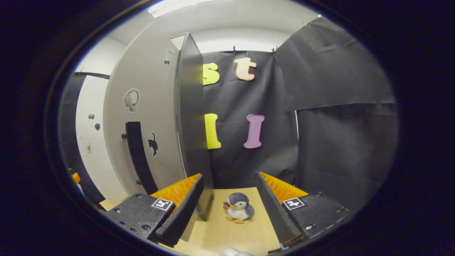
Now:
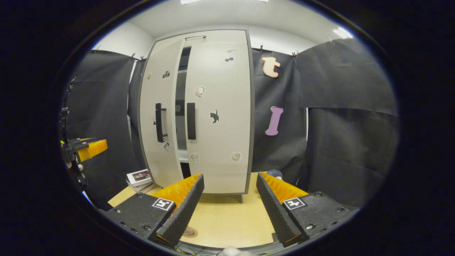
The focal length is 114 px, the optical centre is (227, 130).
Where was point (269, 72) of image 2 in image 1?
[243, 75]
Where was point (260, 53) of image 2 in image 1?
[232, 56]
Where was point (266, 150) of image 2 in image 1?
[250, 164]
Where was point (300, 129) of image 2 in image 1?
[289, 137]
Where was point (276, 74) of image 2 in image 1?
[252, 75]
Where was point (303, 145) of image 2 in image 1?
[294, 156]
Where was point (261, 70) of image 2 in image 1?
[233, 74]
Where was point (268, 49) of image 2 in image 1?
[242, 50]
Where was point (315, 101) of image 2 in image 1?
[301, 101]
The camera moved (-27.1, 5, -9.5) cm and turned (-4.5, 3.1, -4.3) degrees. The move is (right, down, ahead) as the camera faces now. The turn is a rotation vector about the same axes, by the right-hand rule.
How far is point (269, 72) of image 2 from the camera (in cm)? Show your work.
Same point in image 1: (243, 75)
Lens distortion: too large to triangulate
Estimated depth ≈ 92.1 cm
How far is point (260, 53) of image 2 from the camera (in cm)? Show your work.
Same point in image 1: (232, 56)
Lens distortion: too large to triangulate
Estimated depth ≈ 88.6 cm
